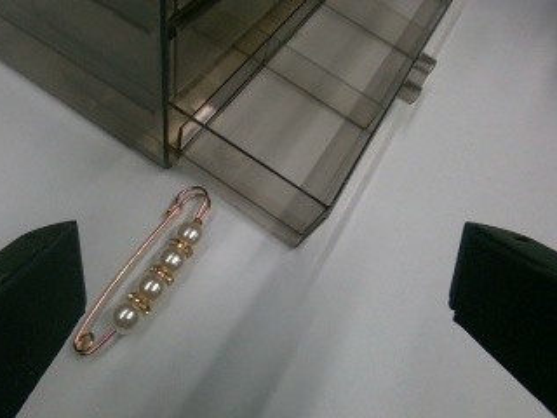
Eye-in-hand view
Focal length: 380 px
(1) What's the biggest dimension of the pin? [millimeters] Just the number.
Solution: 75
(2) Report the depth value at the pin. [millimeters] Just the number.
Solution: 131
